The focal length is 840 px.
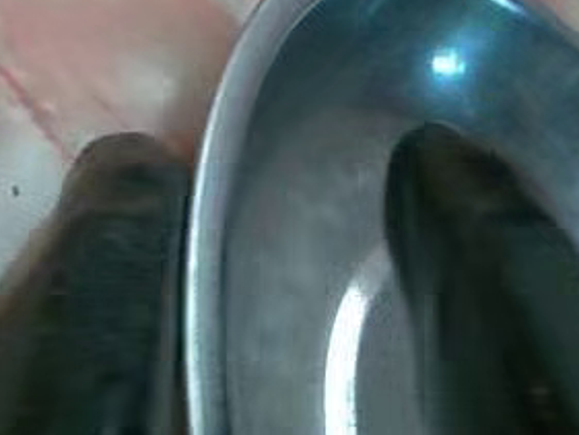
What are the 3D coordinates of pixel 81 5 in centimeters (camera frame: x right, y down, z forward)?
(-4.1, -4.2, 15.9)

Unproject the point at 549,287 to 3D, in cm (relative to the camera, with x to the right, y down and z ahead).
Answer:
(2.2, 0.6, 7.2)

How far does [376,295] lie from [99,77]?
0.068m

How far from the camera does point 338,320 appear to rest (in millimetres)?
159

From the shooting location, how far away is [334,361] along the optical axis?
155mm

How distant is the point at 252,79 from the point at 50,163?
4.0 centimetres

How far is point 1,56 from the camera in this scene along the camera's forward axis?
0.468 ft

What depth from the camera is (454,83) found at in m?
0.194

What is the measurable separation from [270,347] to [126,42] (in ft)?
0.216

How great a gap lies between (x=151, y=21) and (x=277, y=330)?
6.9 cm

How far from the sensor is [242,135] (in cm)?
11.7

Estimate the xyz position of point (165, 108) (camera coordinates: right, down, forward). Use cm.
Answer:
(-2.4, -2.1, 16.2)

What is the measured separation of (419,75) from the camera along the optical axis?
0.617 feet

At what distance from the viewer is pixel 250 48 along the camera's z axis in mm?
129

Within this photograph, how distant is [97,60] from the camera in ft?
0.510

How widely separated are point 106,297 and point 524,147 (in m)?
0.160

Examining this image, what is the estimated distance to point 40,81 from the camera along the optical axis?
0.146 meters

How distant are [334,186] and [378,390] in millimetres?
40
